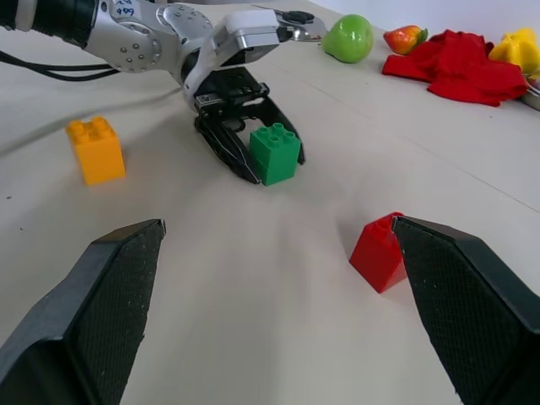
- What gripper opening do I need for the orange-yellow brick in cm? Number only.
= 3.1
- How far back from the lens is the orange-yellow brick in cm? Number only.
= 24.7
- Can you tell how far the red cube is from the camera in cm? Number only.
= 21.8
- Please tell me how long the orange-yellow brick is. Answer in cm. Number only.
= 4.7
